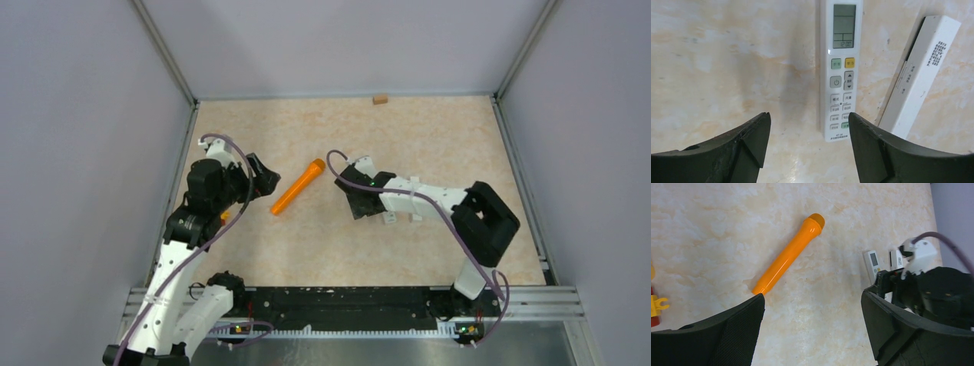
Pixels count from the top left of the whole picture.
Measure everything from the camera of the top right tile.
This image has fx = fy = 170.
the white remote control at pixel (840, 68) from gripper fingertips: 56 millimetres
